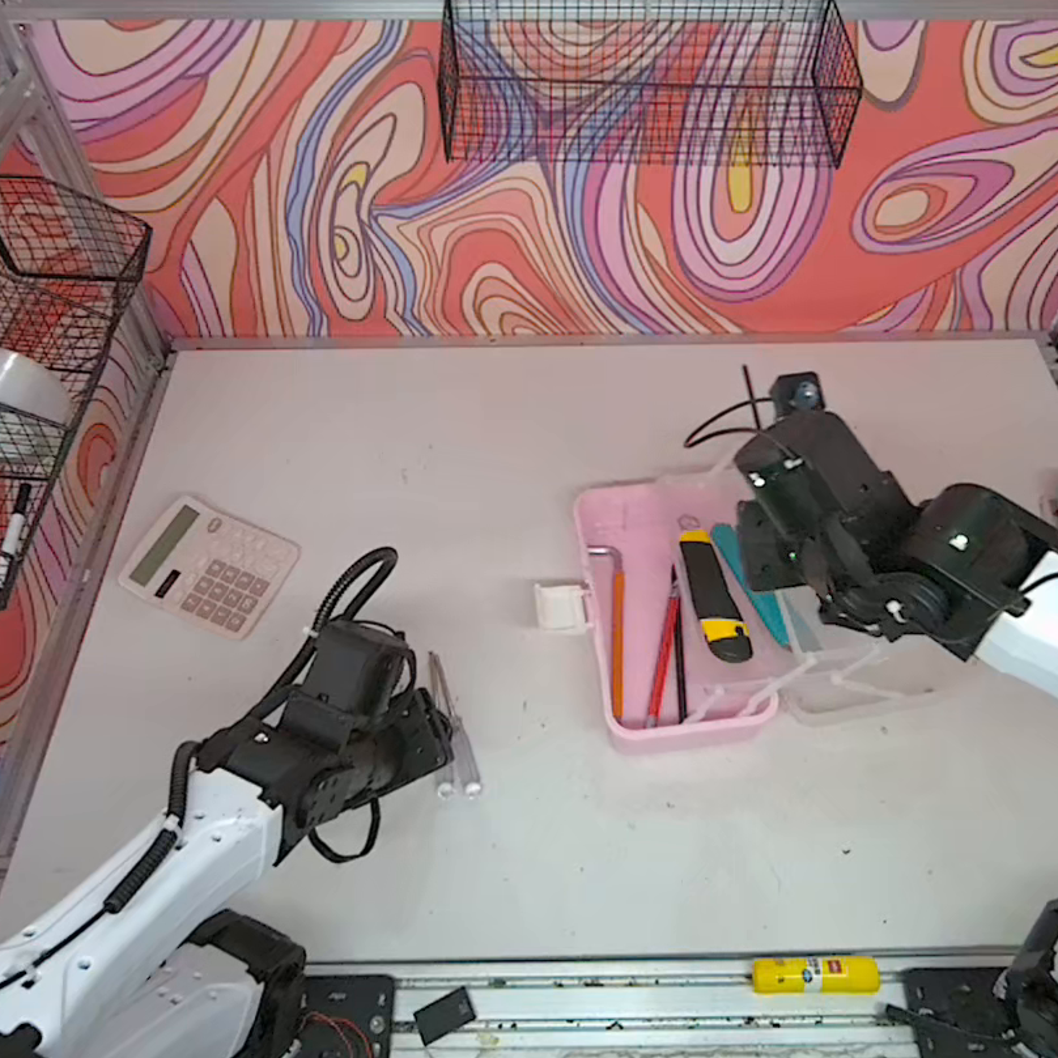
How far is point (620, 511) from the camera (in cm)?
102.9
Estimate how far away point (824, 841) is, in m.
0.85
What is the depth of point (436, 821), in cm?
85.9
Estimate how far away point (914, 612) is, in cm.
49.7
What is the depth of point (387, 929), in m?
0.82
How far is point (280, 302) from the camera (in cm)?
123.6
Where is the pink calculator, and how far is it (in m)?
(203, 561), 0.999 m
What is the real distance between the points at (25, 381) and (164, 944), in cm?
45.0
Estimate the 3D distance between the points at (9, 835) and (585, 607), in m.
0.55
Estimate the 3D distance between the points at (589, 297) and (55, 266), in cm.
61.3
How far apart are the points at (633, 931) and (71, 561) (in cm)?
72.7
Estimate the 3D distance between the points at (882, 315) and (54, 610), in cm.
105.5
